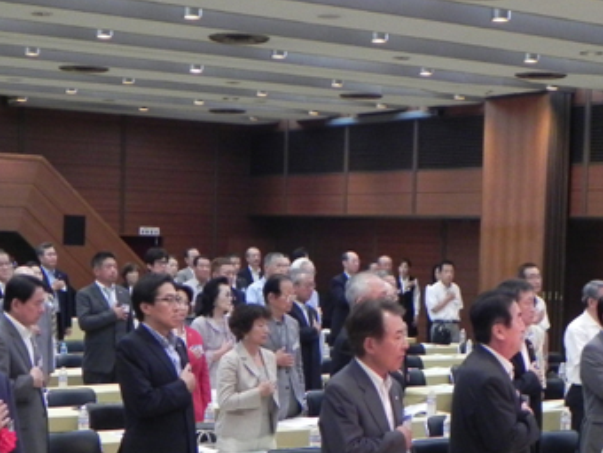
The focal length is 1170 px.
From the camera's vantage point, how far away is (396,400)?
4.07 meters

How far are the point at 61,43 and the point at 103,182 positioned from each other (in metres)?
7.56

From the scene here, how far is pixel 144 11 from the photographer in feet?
33.2

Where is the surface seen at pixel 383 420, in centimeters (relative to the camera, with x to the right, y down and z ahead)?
(28, 65, 390)

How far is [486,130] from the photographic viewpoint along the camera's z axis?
15404 mm

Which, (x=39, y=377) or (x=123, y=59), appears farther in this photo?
(x=123, y=59)

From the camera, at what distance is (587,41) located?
10.9 metres

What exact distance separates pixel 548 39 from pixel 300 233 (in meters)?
9.72

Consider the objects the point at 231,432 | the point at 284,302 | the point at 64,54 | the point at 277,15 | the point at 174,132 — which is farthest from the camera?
the point at 174,132

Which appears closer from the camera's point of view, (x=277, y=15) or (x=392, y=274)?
(x=277, y=15)

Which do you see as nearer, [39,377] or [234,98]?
[39,377]

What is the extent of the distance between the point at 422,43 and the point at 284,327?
17.0 feet

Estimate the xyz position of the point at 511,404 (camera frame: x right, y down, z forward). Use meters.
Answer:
(0.72, 0.61, 3.98)

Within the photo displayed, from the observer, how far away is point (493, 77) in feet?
44.2

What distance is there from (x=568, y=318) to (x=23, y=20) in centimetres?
813

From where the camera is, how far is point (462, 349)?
11.9 metres

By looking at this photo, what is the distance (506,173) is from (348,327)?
37.7ft

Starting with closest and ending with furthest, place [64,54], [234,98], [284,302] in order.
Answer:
1. [284,302]
2. [64,54]
3. [234,98]

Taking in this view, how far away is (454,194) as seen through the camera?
16497 mm

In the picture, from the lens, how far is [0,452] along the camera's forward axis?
3.07m

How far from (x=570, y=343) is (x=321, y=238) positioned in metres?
12.4

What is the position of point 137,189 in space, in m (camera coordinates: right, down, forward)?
(-2.73, -0.61, 19.47)

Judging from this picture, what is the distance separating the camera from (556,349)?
15.3m
